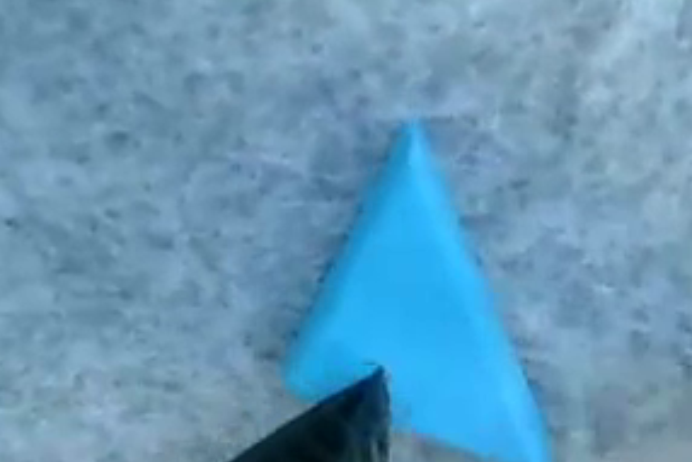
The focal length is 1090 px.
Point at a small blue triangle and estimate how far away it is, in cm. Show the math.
Pixel: (414, 308)
Edge pixels: (287, 378), (492, 293)
Span in pixels = √((492 - 287)² + (378 - 293)²) = 222 px
Actual span ≈ 2.6 cm
Distance = focal length × actual span / span in pixels = 1090 × 2.6 / 222 = 12.8 cm
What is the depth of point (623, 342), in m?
0.129
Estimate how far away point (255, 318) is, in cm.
12.4
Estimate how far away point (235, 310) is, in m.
0.124
